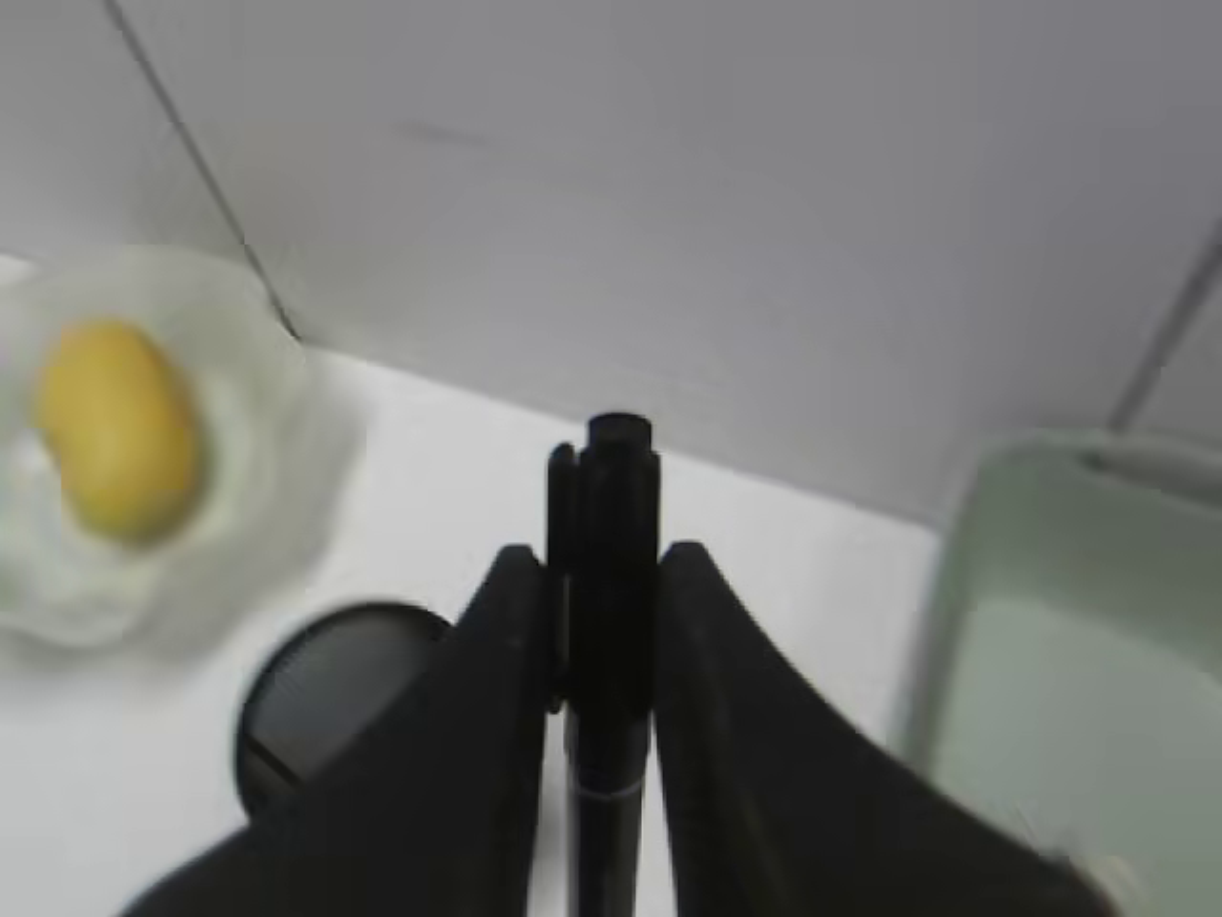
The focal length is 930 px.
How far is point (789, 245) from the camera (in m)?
0.323
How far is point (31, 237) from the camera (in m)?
0.514
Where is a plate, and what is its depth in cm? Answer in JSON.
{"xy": [289, 411], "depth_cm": 45.6}
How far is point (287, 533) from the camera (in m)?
0.424
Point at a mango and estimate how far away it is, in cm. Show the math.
Position in the image: (121, 426)
Endpoints: (83, 324), (161, 535)
Span in pixels = √((161 − 83)² + (535 − 324)²) = 225 px
Actual span ≈ 10.4 cm
Distance = focal length × actual span ÷ span in pixels = 930 × 10.4 ÷ 225 = 43.0 cm
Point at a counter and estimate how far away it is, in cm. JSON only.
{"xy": [461, 476], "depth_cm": 43.3}
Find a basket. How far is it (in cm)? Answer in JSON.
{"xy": [1070, 652], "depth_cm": 37.1}
